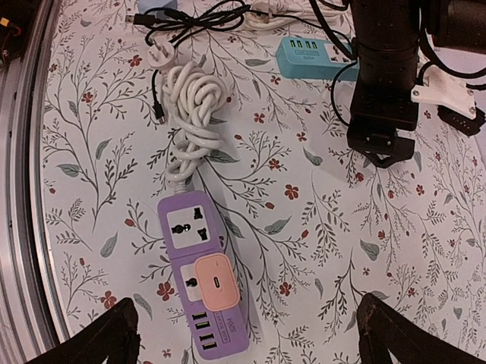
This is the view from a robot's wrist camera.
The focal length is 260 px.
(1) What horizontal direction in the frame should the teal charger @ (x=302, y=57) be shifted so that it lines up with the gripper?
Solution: left
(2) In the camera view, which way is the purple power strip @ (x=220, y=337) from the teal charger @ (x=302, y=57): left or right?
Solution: left
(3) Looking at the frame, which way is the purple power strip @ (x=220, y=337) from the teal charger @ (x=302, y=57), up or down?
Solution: down
